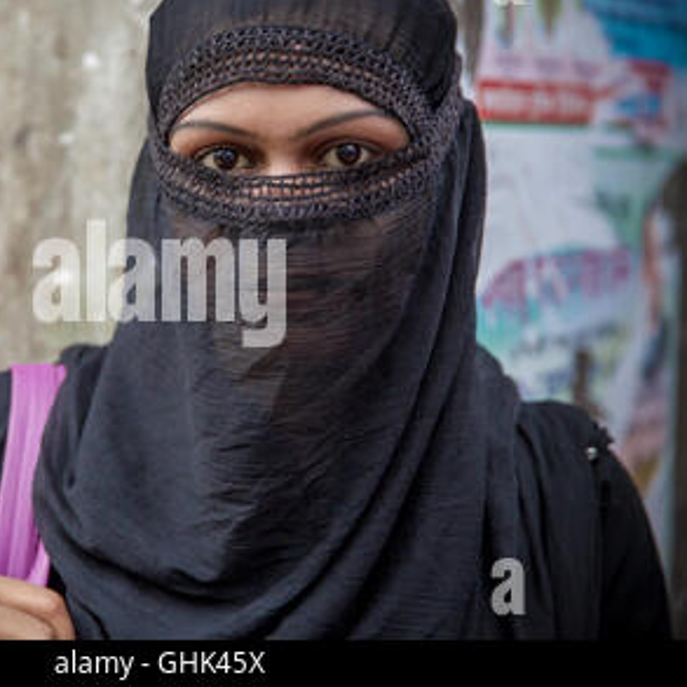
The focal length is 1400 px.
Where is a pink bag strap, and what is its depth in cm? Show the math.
Location: (22, 474)
Edges: (15, 575), (33, 364)
Size in pixels = sqrt((33 - 15)^2 + (575 - 364)^2) = 212 px
Actual size ≈ 10.9 cm
Distance = focal length * actual size / size in pixels = 1400 * 10.9 / 212 = 72.0 cm
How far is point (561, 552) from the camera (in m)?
0.720
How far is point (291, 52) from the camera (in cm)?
66.4
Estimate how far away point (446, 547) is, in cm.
68.5
